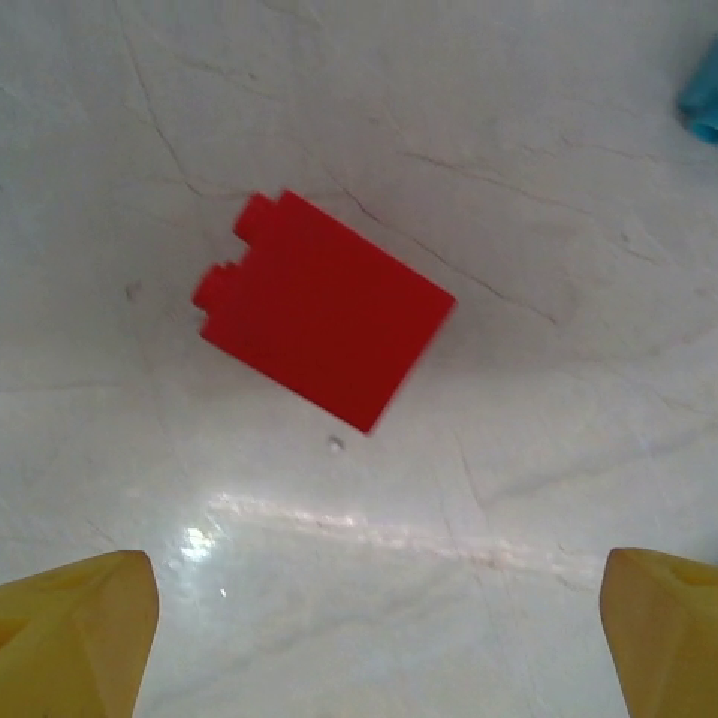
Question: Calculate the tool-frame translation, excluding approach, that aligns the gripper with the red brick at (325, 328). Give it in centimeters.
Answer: left by 1.0 centimeters / up by 3.0 centimeters

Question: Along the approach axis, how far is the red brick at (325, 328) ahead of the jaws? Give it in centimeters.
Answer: 3.4 centimeters

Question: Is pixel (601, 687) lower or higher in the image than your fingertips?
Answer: lower

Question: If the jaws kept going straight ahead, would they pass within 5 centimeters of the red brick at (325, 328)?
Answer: yes

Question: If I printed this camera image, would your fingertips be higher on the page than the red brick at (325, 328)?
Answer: no

